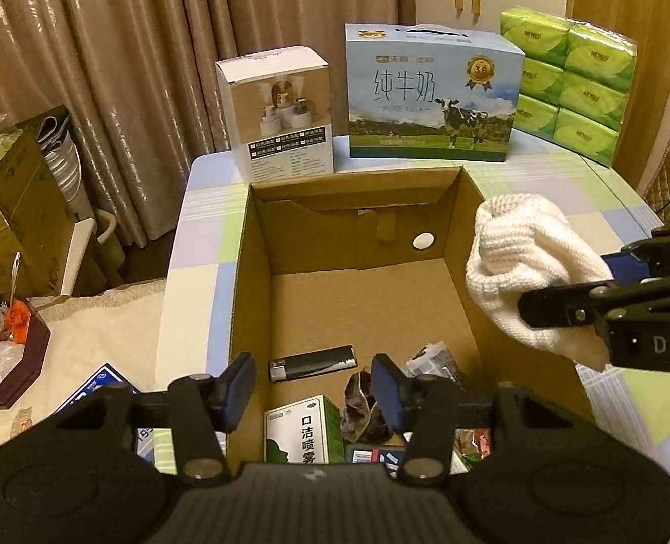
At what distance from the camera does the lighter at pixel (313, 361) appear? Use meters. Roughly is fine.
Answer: 0.35 m
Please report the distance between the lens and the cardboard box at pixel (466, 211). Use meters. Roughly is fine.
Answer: 0.36 m
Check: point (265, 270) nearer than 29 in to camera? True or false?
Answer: True
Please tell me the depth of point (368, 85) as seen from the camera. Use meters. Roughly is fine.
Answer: 0.51 m
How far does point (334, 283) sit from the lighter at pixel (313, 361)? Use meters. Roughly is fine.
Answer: 0.11 m
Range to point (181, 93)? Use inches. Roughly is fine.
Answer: 49 in
